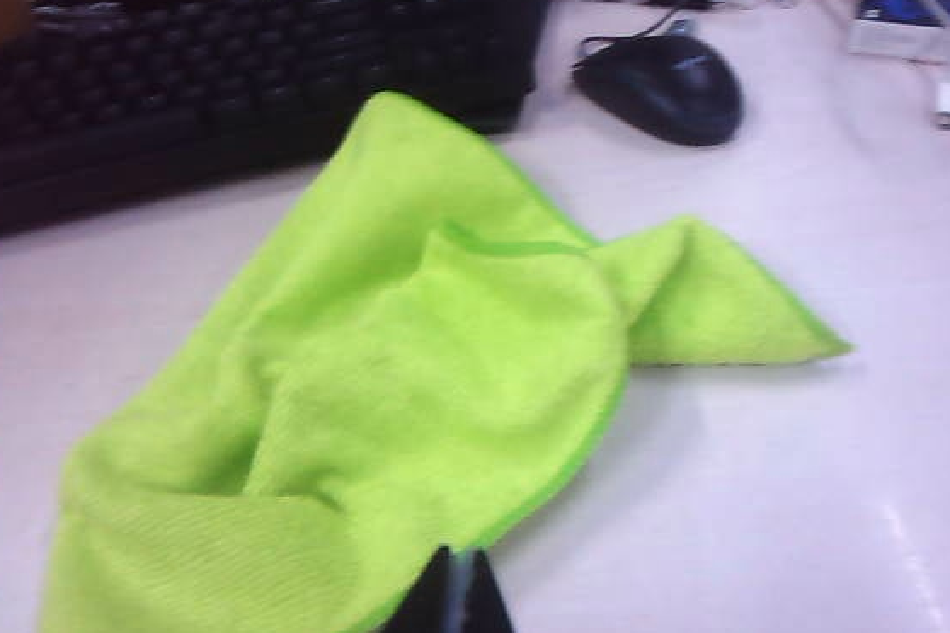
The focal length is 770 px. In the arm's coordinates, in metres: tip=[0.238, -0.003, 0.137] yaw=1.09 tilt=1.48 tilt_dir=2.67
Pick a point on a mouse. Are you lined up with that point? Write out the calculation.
Mouse: pixel (661, 89)
Going straight down, the gripper lands: below the image
Offset right in the image: about 0.063 m
Offset up in the image: about 0.312 m
Image right, in the arm's axes = (cos(yaw), sin(yaw)) = (cos(1.09), sin(1.09)) = (0.462, 0.887)
Image up, in the arm's axes = (-sin(yaw), cos(yaw)) = (-0.887, 0.462)
Move = offset right * image right + offset up * image up = 0.063 * (0.462, 0.887) + 0.312 * (-0.887, 0.462) = (-0.248, 0.200) m
Goal = tip + move = (0.238, -0.003) + (-0.248, 0.200) = (-0.010, 0.197) m
Distance to move = sqrt((-0.248)^2 + 0.200^2) = 0.319 m
Lined up (within 0.02 m)? 0.319 >= 0.02, so no
